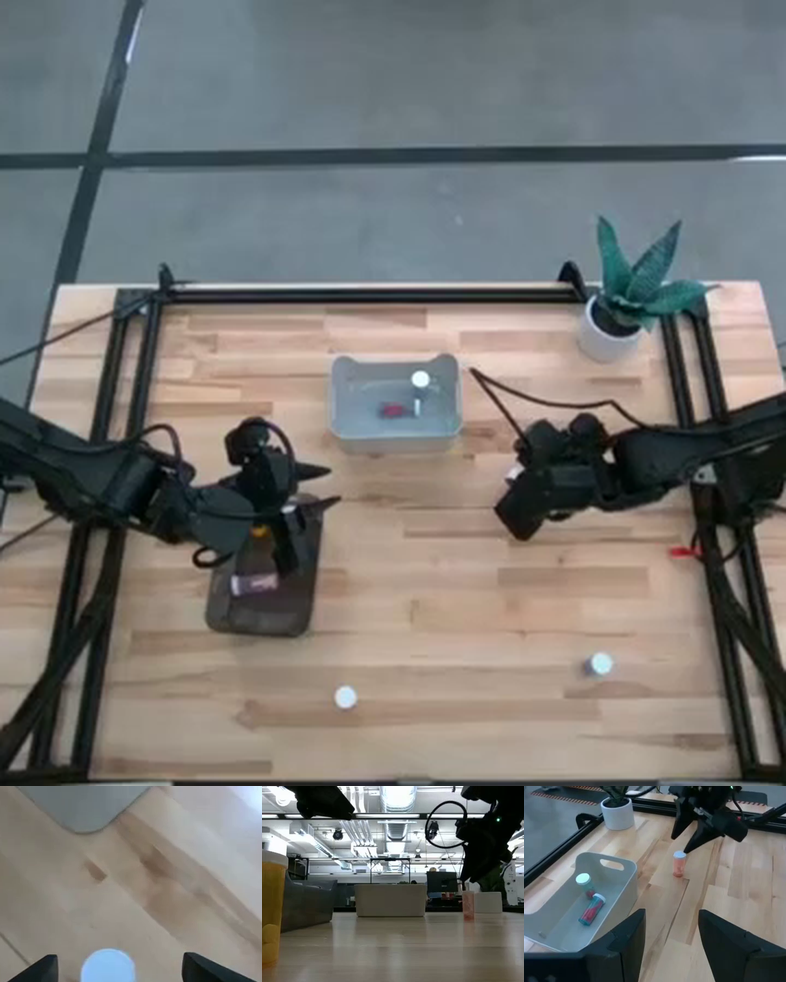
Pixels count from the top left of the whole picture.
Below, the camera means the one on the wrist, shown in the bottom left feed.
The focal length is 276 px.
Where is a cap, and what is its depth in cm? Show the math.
Position in the image: (108, 976)
Opposite edges: (81, 976), (135, 976)
Apparent size = 135 - 81 = 54 px
Real size ≈ 2.5 cm
Distance = focal length * real size / apparent size = 276 * 2.5 / 54 = 12.8 cm
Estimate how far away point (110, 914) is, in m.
0.202
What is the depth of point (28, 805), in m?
0.228
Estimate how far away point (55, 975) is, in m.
0.099
